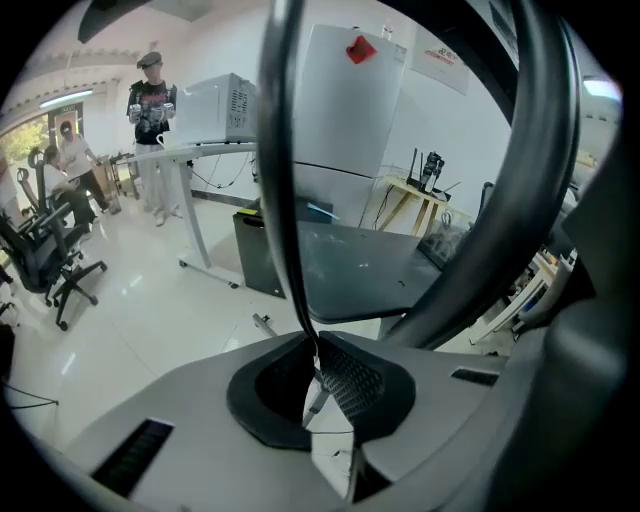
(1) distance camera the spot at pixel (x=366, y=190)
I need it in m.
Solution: 0.887 meters.
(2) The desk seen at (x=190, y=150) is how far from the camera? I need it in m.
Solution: 0.359 meters.
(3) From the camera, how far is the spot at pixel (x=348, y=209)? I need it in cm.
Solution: 96.8 centimeters.
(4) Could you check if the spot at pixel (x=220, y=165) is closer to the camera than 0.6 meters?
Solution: No.
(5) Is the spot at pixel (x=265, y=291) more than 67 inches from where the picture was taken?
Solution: No.
